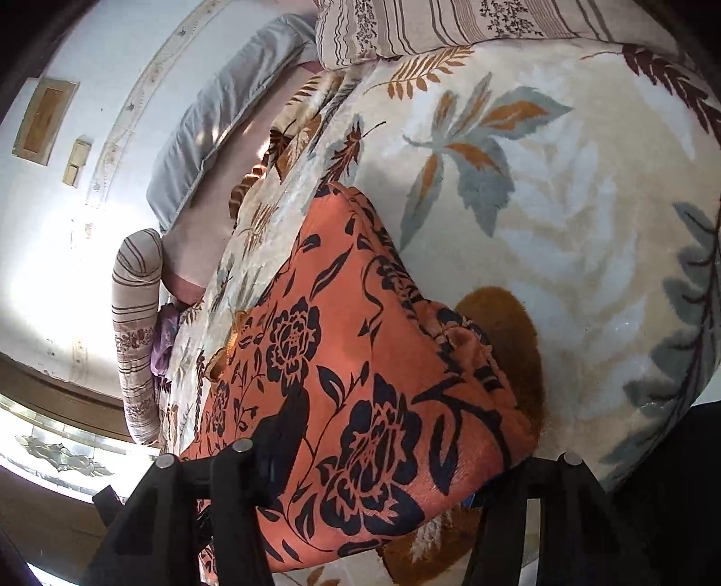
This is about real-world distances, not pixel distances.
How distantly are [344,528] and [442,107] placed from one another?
0.974 ft

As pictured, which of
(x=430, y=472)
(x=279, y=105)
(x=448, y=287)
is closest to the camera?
(x=430, y=472)

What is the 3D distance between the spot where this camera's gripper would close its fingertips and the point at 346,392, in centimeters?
1.2

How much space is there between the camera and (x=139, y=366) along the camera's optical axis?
2.000 ft

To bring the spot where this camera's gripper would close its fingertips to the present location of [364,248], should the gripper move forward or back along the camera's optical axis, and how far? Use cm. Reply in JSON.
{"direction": "forward", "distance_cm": 2.8}

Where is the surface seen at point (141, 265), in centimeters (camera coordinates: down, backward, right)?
(-12.5, -50.0, -54.3)

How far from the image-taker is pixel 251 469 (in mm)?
77

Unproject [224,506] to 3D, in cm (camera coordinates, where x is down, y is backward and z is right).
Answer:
(4.9, -5.3, -3.7)

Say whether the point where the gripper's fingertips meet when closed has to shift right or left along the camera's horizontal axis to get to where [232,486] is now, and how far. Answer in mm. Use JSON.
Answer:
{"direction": "left", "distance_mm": 38}

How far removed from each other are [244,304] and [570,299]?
40.3 cm

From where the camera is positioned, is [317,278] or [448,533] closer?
[448,533]

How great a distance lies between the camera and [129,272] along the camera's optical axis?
0.475 meters

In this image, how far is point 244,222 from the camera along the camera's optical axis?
0.540m

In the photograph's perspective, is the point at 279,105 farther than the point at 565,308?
Yes

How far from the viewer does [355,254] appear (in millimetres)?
162

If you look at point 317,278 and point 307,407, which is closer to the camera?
point 307,407

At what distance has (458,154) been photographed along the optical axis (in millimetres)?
159

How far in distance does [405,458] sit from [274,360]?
0.161 m

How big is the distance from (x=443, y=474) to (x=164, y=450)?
3.286 ft

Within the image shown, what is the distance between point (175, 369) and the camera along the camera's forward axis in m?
0.685

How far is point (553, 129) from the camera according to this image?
106 mm

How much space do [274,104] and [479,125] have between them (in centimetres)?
56.5

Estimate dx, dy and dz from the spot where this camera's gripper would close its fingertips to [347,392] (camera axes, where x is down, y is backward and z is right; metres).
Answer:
(0.001, -0.005, -0.010)

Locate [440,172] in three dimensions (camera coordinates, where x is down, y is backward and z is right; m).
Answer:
(-0.100, -0.168, 0.052)

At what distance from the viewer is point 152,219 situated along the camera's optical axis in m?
0.731

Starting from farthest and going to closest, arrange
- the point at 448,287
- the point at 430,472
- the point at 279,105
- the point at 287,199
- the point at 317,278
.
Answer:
1. the point at 279,105
2. the point at 287,199
3. the point at 317,278
4. the point at 448,287
5. the point at 430,472

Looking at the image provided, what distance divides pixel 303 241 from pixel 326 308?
0.092m
